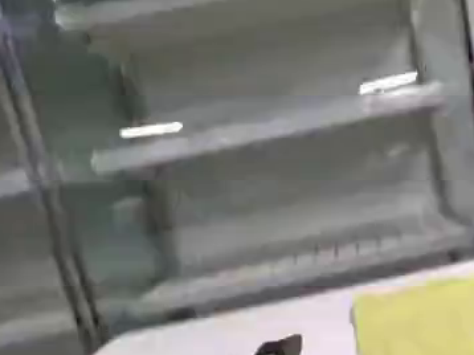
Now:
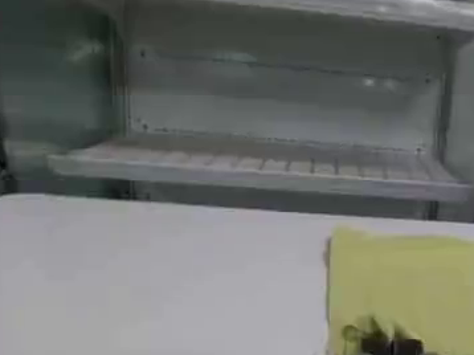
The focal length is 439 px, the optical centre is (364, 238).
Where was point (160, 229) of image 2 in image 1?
[227, 333]
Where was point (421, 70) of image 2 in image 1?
[407, 143]
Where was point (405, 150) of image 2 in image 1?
[414, 212]
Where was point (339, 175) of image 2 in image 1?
[360, 252]
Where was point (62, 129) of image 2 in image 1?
[131, 279]
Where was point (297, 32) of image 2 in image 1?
[295, 145]
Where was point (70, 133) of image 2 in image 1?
[137, 280]
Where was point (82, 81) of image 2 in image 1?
[138, 236]
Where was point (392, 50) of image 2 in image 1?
[377, 135]
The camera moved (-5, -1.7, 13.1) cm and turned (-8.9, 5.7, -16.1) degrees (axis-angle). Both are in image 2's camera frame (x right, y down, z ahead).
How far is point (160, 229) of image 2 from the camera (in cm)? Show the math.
Same point in image 1: (227, 333)
Lens distortion: small
With the camera's turn undone = (227, 333) rotated by (8.9, -5.7, 16.1) degrees = (168, 218)
Shift in y = 218 − 229 = -11 px
Pixels from centre = 218 − 238 = -20 px
Depth = (focal length × move down − pixels from centre × move ahead) / shift = (439 × (-1.7) − (-20) × 13.1) / (-11) = (-746.3 − (-262)) / (-11) = -484.3 / (-11) = 44.0 cm
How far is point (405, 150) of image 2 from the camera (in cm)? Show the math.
Same point in image 1: (414, 212)
Lens distortion: small
With the camera's turn undone = (414, 212) rotated by (8.9, -5.7, 16.1) degrees = (386, 153)
Shift in x = 386 − 405 = -19 px
Pixels from centre = 386 − 364 = 22 px
Depth = (focal length × move right − pixels from centre × move ahead) / shift = (439 × (-5) − 22 × 13.1) / (-19) = (-2195 − 288.2) / (-19) = -2483.2 / (-19) = 130.7 cm
